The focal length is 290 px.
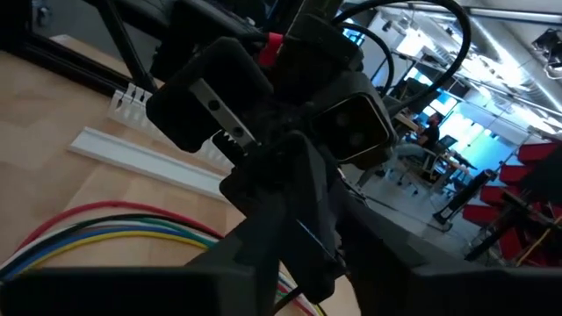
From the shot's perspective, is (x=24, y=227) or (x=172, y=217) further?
(x=172, y=217)

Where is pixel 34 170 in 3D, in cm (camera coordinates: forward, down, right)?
(29.3, 1.2, -25.9)

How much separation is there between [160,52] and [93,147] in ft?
1.98

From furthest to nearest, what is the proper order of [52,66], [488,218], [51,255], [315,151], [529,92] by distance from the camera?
[529,92]
[488,218]
[52,66]
[51,255]
[315,151]

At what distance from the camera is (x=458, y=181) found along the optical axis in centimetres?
428.9

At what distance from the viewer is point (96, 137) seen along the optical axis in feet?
1.25

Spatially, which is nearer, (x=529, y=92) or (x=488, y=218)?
(x=488, y=218)

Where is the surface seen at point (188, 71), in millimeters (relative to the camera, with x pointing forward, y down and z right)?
(154, -47, -51)

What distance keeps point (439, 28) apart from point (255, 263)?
5.46 m

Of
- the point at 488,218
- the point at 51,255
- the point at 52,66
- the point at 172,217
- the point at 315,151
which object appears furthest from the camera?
the point at 488,218

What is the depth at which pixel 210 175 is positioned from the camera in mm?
457

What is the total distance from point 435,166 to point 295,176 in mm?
4953

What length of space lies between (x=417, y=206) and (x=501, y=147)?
1.55m

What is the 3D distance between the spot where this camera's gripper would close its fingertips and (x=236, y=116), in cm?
8.3

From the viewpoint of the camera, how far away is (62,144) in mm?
343

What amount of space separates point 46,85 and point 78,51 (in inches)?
6.48

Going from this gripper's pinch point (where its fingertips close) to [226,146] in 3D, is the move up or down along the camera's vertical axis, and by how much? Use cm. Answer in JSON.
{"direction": "up", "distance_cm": 2.7}

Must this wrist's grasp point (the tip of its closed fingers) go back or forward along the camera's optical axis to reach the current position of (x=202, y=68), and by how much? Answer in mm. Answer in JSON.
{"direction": "forward", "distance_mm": 44}

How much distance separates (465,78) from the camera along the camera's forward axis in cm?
465.5

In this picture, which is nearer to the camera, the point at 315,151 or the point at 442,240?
the point at 315,151

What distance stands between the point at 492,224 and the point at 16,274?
13.429 ft

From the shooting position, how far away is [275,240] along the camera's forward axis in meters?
0.09

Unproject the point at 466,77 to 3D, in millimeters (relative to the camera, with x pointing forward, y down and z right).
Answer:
(4635, -1340, 3007)

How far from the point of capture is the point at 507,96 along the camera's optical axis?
14.252 feet

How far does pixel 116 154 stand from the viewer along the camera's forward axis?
374 millimetres

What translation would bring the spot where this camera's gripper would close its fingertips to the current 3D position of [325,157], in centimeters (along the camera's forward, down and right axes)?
(9.0, -2.0, 1.9)

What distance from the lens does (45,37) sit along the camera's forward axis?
488 millimetres
